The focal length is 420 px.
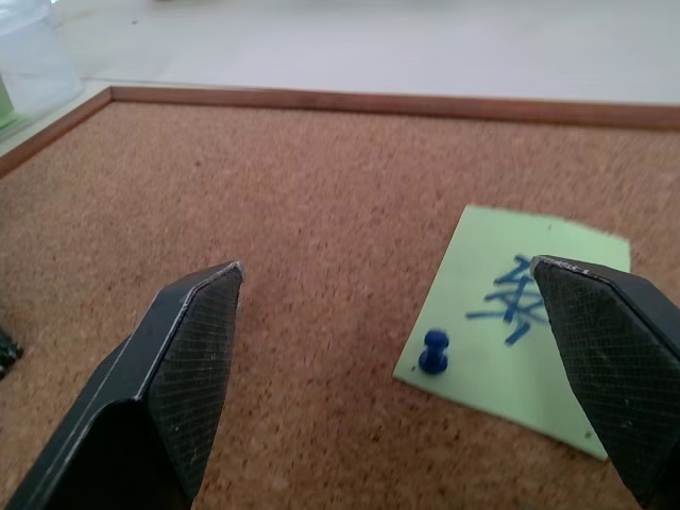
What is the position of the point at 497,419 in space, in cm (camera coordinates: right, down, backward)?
(4.0, 4.0, -10.1)

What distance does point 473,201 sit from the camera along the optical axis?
0.520 ft

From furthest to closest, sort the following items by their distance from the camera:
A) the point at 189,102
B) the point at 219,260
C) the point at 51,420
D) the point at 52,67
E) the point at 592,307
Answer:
the point at 52,67 → the point at 189,102 → the point at 219,260 → the point at 51,420 → the point at 592,307

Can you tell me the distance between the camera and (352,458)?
10.0 cm

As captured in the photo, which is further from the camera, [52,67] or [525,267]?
[52,67]

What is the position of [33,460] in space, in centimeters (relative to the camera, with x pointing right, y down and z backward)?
(-8.2, 5.6, -11.2)

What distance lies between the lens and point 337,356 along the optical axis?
121mm

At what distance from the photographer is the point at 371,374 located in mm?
115

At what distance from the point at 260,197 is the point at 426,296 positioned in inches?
3.45

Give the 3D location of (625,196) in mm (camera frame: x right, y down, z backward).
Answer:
(104, -21, -148)

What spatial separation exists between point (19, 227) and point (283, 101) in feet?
0.484

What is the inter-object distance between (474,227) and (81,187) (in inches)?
7.51

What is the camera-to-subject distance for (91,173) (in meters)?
0.219

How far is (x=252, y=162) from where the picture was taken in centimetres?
20.2

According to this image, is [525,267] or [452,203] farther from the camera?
[452,203]

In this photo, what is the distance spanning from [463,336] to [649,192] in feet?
0.304

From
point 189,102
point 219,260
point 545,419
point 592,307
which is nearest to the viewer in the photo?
point 592,307

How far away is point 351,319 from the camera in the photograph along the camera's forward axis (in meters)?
0.129

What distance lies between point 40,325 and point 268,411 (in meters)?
0.095

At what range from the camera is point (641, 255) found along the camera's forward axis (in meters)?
0.128

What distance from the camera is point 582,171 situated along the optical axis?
0.529 feet

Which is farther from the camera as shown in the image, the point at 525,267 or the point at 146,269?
the point at 146,269

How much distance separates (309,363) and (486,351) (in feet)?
0.161
